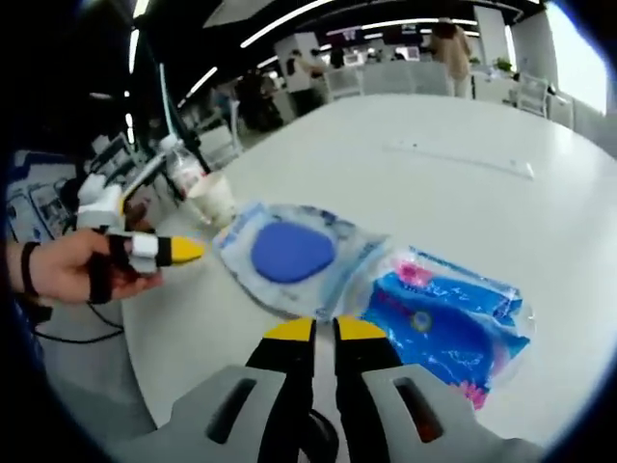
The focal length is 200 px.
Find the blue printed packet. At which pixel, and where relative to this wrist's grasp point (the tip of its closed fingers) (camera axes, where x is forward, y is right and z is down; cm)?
(451, 323), offset (-2.0, 8.1, 1.2)

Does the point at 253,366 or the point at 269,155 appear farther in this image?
the point at 269,155

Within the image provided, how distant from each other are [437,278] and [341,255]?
0.094m

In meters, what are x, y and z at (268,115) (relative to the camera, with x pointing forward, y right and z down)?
(3.628, -1.012, -2.251)

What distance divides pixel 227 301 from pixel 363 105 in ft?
2.513

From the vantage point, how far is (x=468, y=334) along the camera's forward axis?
0.099 m

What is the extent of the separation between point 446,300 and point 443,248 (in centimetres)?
7.3

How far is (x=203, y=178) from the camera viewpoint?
0.289 meters

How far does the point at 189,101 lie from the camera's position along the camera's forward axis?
342.9 centimetres

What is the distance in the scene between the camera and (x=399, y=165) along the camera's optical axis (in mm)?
298

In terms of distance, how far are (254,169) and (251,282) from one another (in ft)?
1.109

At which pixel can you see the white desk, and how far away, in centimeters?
(424,183), 24.8 centimeters

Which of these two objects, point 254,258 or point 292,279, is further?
point 254,258

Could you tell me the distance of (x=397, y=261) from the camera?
18.1 centimetres

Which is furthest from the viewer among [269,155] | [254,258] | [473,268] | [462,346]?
[269,155]

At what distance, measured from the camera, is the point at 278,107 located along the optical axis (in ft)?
11.449

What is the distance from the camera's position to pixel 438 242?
18.0 cm

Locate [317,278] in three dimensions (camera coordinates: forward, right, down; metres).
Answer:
(0.185, -0.001, 0.048)

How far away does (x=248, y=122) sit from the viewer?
3.702 m
